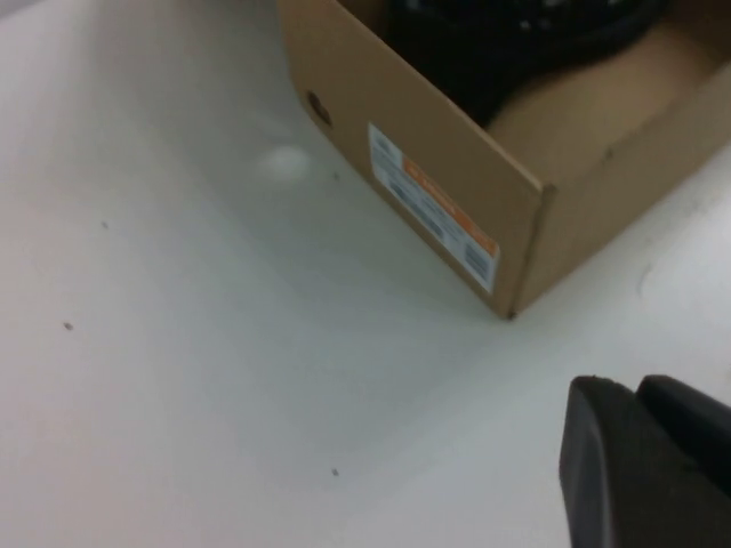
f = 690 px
- the surface at x=385, y=122 compared to the surface at x=144, y=172, nearer: the surface at x=385, y=122
- sensor-to-surface at x=548, y=135 distance: 46.6 centimeters
- viewer distance to the surface at x=351, y=167: 47.1 centimeters
- the surface at x=360, y=236 depth: 44.6 centimeters
- lens-to-surface at x=81, y=317 distance: 43.2 centimeters
- depth reading for the surface at x=668, y=182: 41.4 centimeters
- real distance the surface at x=668, y=182 to the surface at x=360, y=236: 18.8 centimeters
